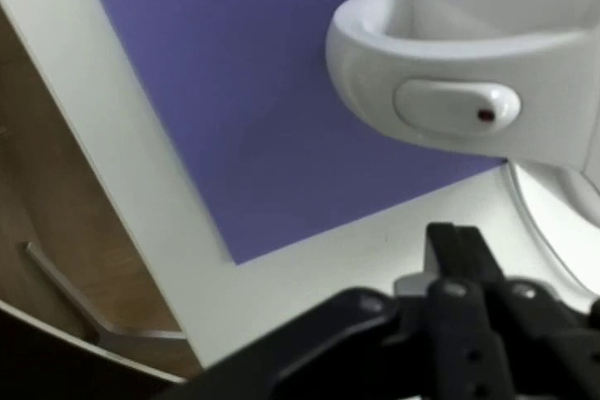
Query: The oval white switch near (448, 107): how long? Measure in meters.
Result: about 0.039 m
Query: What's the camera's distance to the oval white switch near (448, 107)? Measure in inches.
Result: about 7.3 in
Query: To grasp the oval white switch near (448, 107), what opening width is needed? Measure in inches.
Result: about 0.7 in
